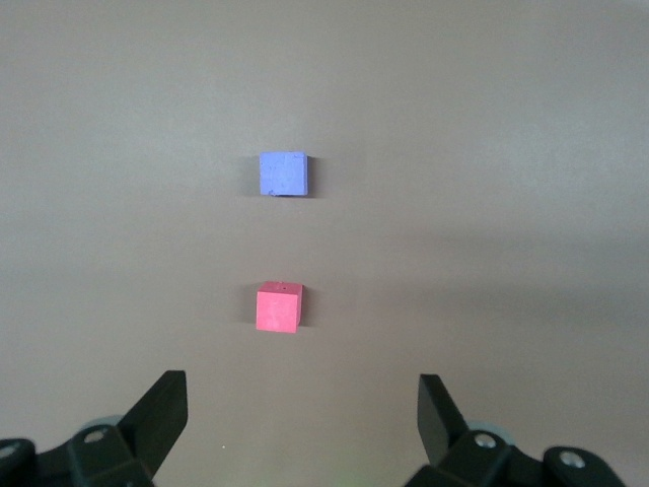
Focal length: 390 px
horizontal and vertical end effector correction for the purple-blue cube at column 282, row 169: 2.1 inches to the left, 5.4 inches up
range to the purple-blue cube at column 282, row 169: 21.4 inches
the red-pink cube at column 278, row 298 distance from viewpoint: 22.6 inches
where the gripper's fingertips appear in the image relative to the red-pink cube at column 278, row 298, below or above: below
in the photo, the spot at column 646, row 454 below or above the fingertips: below
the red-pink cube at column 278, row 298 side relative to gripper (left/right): left
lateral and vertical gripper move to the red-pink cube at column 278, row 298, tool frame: 2.5 inches to the left, 1.9 inches down
